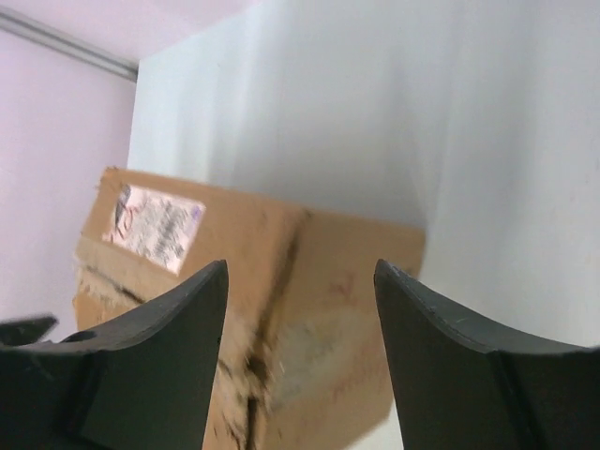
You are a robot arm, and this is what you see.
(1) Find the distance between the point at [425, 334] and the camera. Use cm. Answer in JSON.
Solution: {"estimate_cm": 8.5}
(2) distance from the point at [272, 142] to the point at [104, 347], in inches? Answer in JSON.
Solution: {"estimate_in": 17.5}
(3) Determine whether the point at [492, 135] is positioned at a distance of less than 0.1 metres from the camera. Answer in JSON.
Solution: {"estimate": false}
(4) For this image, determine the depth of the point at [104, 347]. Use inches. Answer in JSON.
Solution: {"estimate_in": 2.6}
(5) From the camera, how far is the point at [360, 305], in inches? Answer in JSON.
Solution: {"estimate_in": 10.4}
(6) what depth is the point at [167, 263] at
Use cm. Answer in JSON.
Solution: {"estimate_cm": 25.5}
